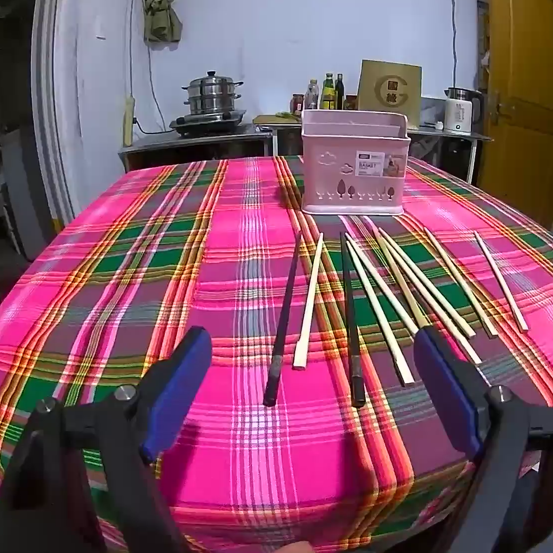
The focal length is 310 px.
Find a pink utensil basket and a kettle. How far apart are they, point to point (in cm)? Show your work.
Pink utensil basket: at (355, 152), depth ≈ 38.4 cm
Kettle: at (460, 116), depth ≈ 126.5 cm
Difference across the image ≈ 83.8 cm
Depth difference = 126.5 − 38.4 = 88.1 cm
Total distance = √(difference across the image² + depth difference²) = √(83.8² + 88.1²) = 121.6 cm
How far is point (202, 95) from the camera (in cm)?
126.8
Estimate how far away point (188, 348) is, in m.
0.093
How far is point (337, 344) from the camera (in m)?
0.213
